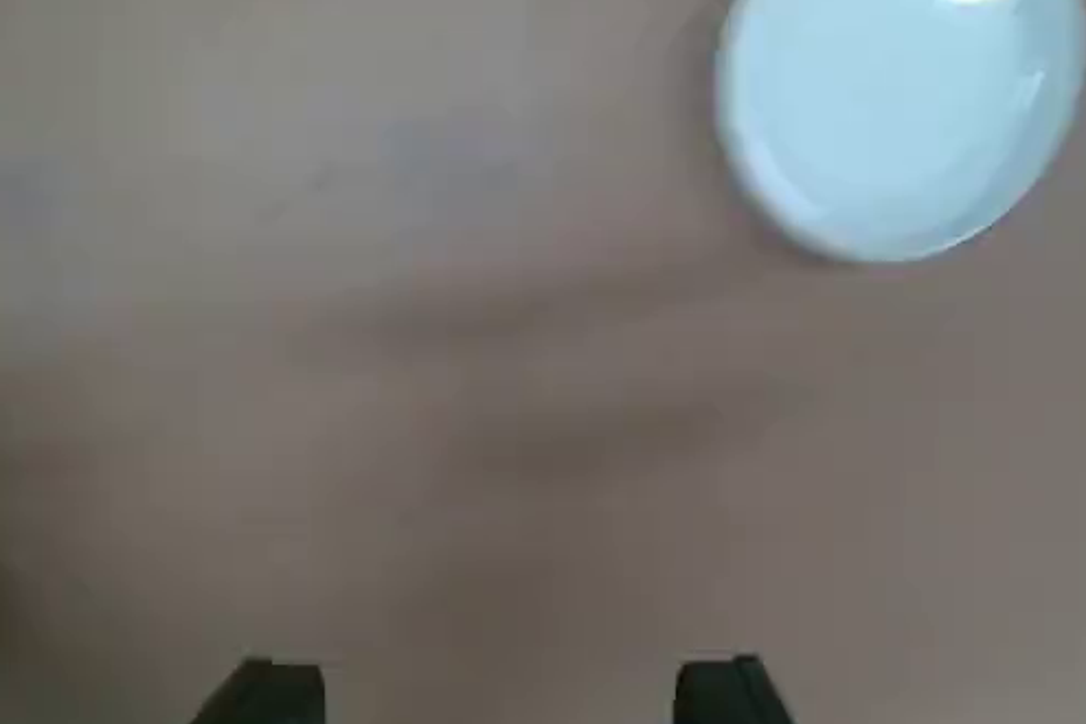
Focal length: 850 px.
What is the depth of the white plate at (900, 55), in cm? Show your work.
True size ≈ 19.1 cm
Edges: (718, 68), (1082, 68)
Apparent size = 1082 - 718 = 364 px
Depth = focal length × true size / apparent size = 850 × 19.1 / 364 = 44.6 cm
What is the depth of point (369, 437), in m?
0.467
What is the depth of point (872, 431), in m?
0.493
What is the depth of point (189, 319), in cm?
44.3
